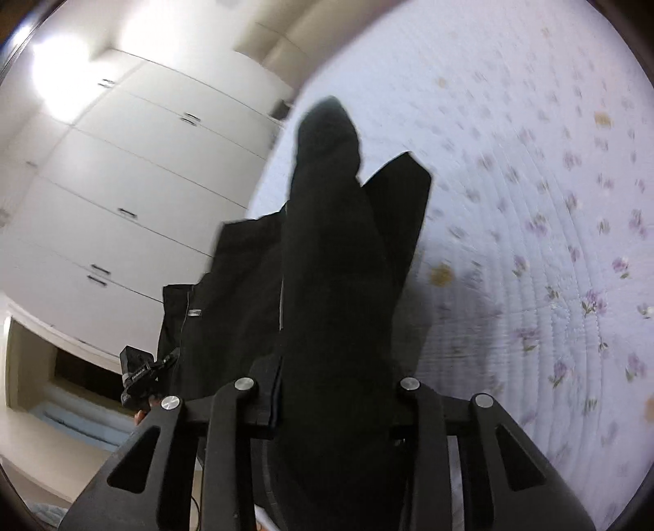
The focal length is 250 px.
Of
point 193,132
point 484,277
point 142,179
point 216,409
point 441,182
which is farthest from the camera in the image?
point 193,132

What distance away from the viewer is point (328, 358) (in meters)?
0.09

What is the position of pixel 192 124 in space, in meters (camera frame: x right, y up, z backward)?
(-0.989, 1.091, -1.437)

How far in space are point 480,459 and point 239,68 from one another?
2275 mm

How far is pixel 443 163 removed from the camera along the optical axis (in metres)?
0.21

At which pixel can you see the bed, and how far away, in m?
[531,204], 0.124 m

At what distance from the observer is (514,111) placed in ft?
0.48

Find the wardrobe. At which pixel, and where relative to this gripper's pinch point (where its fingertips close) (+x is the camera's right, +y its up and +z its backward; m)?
(143,184), offset (-1.114, 0.576, -1.040)

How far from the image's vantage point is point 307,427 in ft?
0.23

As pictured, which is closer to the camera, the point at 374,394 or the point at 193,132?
the point at 374,394

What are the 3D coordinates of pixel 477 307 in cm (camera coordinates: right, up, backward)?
(9.5, -2.2, -13.7)

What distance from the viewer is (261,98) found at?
1.71 metres

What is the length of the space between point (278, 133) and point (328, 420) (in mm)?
2075

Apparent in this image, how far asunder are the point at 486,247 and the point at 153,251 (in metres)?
1.49

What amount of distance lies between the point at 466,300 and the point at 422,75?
38.7 centimetres

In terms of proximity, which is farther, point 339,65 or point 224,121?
point 224,121

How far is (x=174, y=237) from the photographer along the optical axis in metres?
1.27

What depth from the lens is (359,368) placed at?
0.08 meters

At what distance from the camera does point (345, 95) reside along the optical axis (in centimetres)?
55.8
